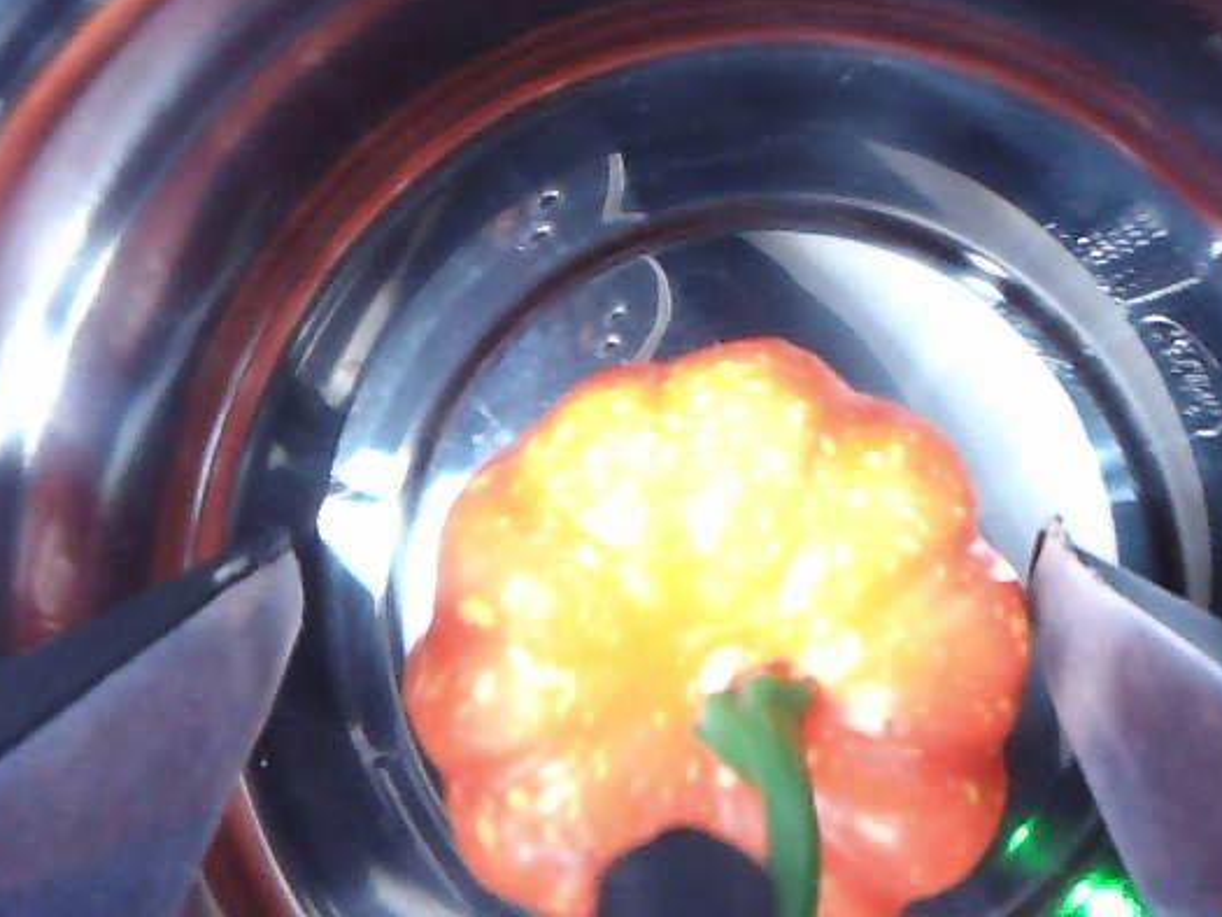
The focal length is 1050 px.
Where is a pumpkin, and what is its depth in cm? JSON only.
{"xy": [720, 615], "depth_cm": 11.7}
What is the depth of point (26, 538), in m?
0.126
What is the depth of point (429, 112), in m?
0.150
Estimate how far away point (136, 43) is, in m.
0.114
